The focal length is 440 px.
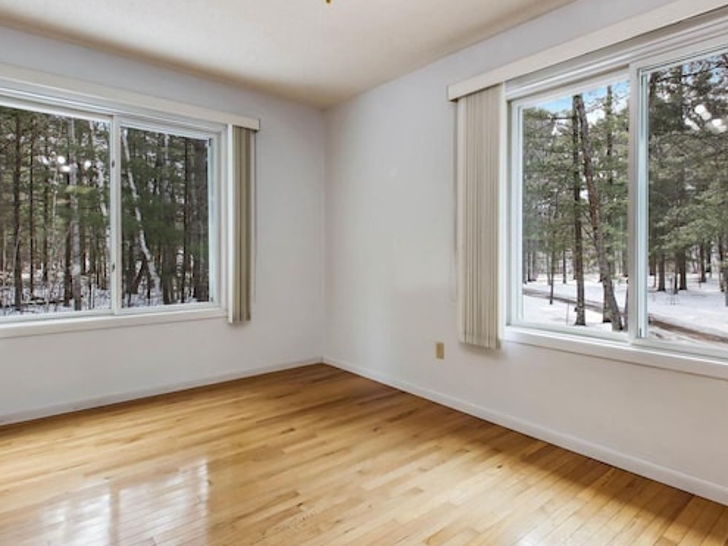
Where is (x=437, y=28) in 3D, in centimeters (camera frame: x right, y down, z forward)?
(50, -166, 292)

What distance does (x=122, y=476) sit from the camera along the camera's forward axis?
8.19 feet

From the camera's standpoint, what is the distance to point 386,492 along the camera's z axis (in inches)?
88.2

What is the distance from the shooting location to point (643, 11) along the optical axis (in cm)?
222

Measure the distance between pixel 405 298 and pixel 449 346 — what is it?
2.02ft

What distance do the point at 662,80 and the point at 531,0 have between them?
0.90m

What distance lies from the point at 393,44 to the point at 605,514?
10.3ft

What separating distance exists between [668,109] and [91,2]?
3407 mm

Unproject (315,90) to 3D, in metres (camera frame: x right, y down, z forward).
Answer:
(-0.45, -1.72, 4.17)

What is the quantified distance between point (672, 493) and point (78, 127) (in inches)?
180

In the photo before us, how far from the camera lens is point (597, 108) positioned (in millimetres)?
2607

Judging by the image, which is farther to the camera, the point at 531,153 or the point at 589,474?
the point at 531,153

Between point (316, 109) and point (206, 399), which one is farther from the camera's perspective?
point (316, 109)

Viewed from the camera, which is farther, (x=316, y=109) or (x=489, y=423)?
(x=316, y=109)

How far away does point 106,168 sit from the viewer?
3675 millimetres

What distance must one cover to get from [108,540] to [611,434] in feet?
8.22

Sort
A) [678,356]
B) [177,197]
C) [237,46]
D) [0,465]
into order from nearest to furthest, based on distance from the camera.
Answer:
[678,356]
[0,465]
[237,46]
[177,197]

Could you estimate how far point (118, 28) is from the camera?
3.09m

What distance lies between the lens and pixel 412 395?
3727 millimetres

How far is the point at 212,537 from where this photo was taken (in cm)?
193

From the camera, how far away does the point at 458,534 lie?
1885 mm

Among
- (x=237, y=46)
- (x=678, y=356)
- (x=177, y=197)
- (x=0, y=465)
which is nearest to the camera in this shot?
(x=678, y=356)

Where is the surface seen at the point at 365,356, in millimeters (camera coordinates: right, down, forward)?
(27, 799, 4290)
